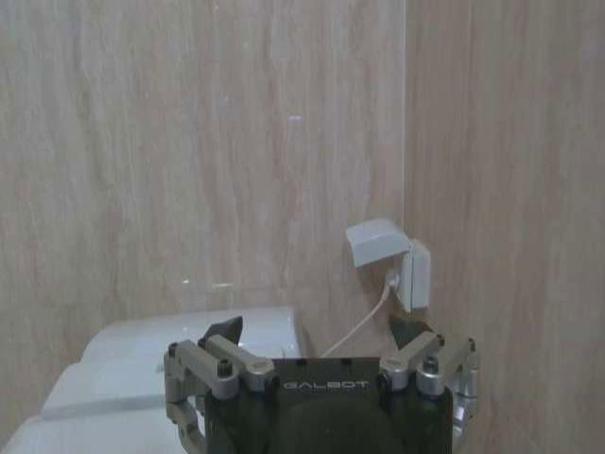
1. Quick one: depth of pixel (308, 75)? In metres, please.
0.653 m
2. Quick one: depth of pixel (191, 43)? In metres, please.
0.631 m
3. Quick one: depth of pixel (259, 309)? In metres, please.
0.666 m
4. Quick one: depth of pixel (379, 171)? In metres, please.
0.685 m
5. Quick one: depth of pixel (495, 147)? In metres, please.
0.376 m
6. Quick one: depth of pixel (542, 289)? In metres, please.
0.312 m
